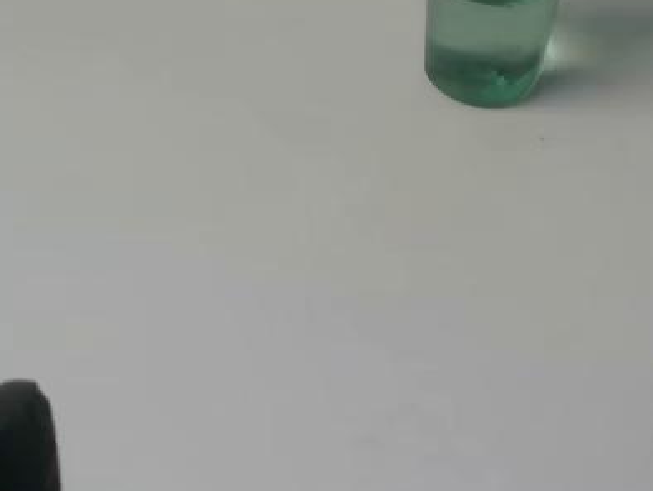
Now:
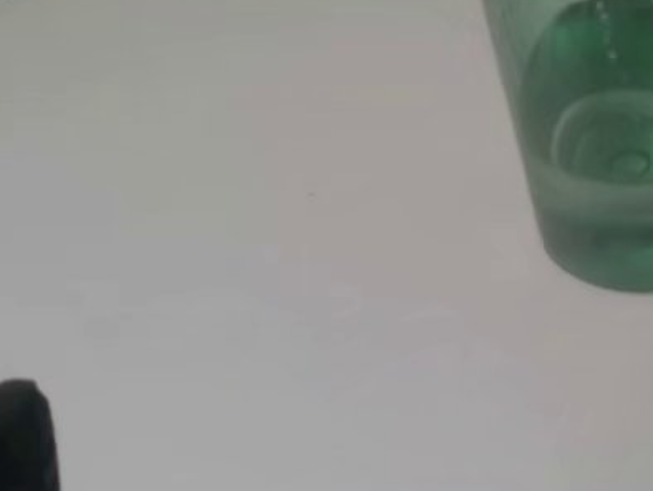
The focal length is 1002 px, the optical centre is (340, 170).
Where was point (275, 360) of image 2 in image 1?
[238, 92]
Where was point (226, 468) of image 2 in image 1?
[193, 139]
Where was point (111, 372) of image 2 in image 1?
[128, 75]
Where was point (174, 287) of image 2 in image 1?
[180, 40]
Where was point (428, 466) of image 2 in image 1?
[320, 162]
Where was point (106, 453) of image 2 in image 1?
[116, 116]
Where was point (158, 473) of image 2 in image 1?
[148, 132]
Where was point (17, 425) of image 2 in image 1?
on the gripper
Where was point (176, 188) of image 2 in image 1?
out of view
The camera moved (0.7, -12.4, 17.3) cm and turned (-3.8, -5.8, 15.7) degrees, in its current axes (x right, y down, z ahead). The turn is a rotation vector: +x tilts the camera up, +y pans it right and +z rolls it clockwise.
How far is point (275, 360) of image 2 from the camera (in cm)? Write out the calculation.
Same point in image 1: (238, 92)
Lens distortion: small
Without the rotation = (238, 92) rotated by (3.8, 5.8, -15.7) degrees = (312, 43)
Parallax in y = 43 − 360 = -317 px
Pixels from centre = 43 − 170 = -127 px
Depth = (focal length × move down − pixels from centre × move ahead) ÷ parallax = (1002 × (-12.4) − (-127) × 17.3) ÷ (-317) = (-12424.8 − (-2197.1)) ÷ (-317) = -10227.7 ÷ (-317) = 32.3 cm
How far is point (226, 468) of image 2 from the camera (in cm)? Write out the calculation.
Same point in image 1: (193, 139)
Lens distortion: small
Without the rotation = (193, 139) rotated by (3.8, 5.8, -15.7) degrees = (282, 101)
Parallax in y = 101 − 468 = -367 px
Pixels from centre = 101 − 170 = -69 px
Depth = (focal length × move down − pixels from centre × move ahead) ÷ parallax = (1002 × (-12.4) − (-69) × 17.3) ÷ (-367) = (-12424.8 − (-1193.7)) ÷ (-367) = -11231.1 ÷ (-367) = 30.6 cm
